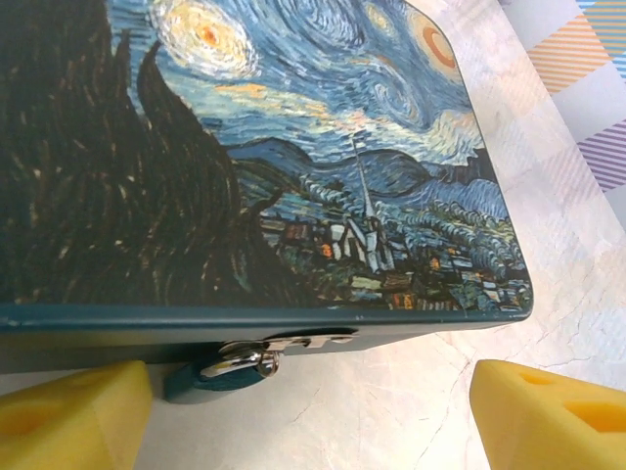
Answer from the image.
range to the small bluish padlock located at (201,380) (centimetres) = 11
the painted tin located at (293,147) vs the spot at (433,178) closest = painted tin located at (293,147)
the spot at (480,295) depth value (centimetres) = 11
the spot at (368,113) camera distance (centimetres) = 11
